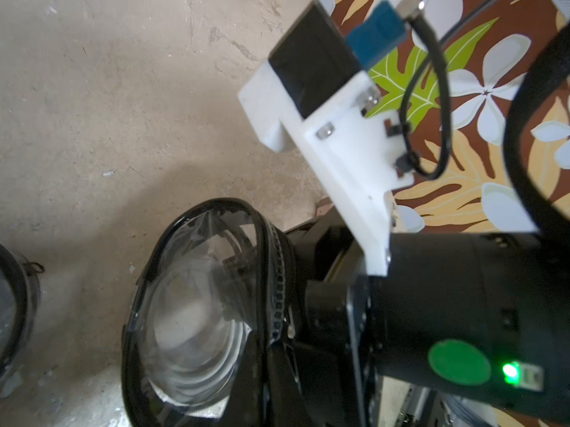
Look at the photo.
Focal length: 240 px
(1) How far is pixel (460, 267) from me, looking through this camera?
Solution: 3.4 in
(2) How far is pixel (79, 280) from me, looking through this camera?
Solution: 4.8 in
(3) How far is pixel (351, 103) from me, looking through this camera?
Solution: 3.6 in
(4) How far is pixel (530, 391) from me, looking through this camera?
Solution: 2.9 in
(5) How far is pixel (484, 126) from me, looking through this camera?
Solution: 17.5 in
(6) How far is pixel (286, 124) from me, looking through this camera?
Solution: 3.7 in
